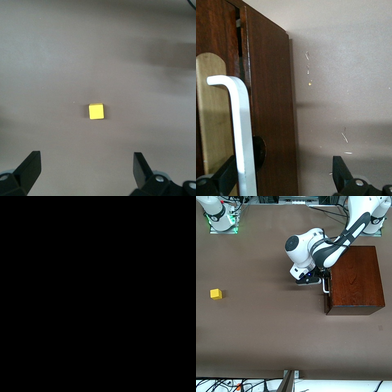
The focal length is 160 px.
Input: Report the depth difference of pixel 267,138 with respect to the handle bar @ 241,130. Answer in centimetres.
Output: Roughly 7.0cm farther from the camera.
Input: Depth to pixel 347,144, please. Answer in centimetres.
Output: Depth: 24.0cm.
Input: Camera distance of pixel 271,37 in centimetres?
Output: Its depth is about 21.1cm.
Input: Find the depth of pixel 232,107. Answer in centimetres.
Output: 12.5cm from the camera.
